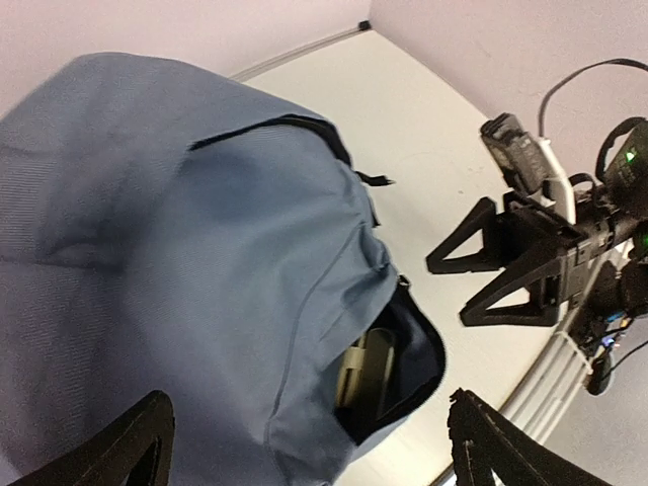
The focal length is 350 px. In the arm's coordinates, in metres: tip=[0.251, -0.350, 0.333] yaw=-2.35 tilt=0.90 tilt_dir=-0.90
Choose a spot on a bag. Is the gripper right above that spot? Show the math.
Bag: at (192, 253)
Going straight down, the gripper lands at: (286, 398)
Offset right in the picture ≈ -0.055 m
Offset up in the picture ≈ 0.071 m
Picture right, in the arm's axes = (cos(yaw), sin(yaw)) = (cos(-2.35), sin(-2.35)) = (-0.703, -0.711)
Picture up, in the arm's axes = (-sin(yaw), cos(yaw)) = (0.711, -0.703)
Move = offset right × picture right + offset up × picture up = -0.055 × (-0.703, -0.711) + 0.071 × (0.711, -0.703) = (0.089, -0.011) m
New position = tip + move = (0.251, -0.350) + (0.089, -0.011) = (0.340, -0.361) m
Distance to move = √(0.089² + (-0.011)²) = 0.090 m
Lined up (within 0.02 m)? 0.090 ≥ 0.02, so no
